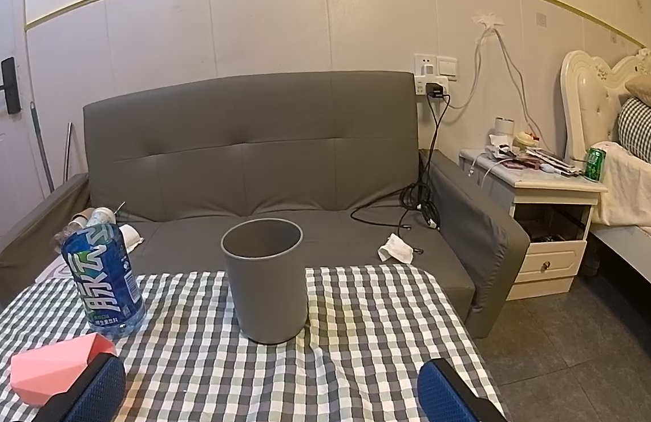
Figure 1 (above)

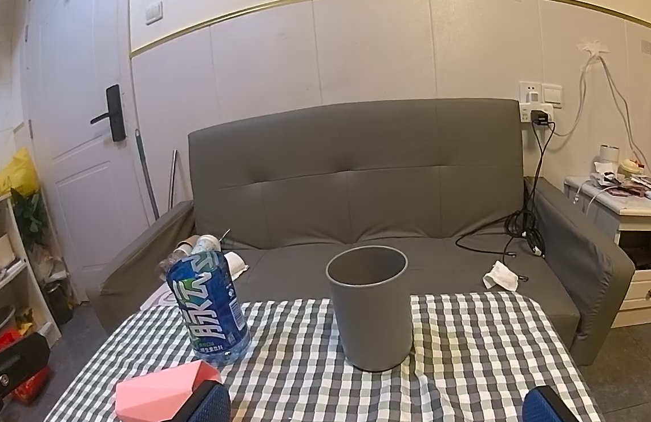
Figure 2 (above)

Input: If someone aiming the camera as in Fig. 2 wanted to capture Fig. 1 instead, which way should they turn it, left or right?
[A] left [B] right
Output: [B] right
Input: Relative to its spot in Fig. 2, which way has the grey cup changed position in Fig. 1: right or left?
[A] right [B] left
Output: [B] left
